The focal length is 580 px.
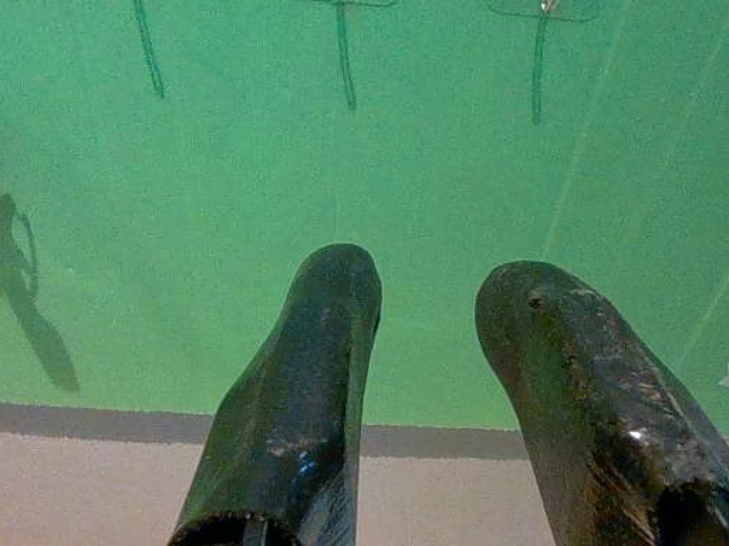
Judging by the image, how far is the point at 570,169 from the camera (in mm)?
297

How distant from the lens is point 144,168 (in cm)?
30.2

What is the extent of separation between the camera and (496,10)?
250 millimetres

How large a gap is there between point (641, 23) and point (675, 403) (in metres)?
0.245

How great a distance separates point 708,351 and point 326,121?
0.294m

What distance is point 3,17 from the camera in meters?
0.258

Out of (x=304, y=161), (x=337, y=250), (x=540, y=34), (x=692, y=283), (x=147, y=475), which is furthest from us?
(x=147, y=475)

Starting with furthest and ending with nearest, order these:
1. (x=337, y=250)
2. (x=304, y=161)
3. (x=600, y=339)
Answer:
1. (x=304, y=161)
2. (x=337, y=250)
3. (x=600, y=339)

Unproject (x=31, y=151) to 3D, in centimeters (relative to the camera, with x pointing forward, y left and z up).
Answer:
(29.8, 16.8, 6.2)

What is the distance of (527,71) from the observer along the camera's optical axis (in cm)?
26.6

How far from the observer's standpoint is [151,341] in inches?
14.89

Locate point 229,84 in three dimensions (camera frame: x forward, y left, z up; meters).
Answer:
(0.274, 0.064, 0.089)

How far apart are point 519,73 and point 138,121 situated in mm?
186

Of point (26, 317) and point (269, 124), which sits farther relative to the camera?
point (26, 317)

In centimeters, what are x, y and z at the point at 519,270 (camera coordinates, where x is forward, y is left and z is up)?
(8.9, -2.4, 0.0)

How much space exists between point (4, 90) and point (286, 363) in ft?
0.931

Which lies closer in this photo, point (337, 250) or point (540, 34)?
point (337, 250)

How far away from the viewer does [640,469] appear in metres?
0.058

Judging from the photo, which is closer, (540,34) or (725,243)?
(540,34)

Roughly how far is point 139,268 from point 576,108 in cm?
25.5

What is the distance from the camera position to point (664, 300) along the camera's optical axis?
1.150ft

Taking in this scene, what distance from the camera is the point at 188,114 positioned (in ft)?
0.930

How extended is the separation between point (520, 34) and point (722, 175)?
0.451ft
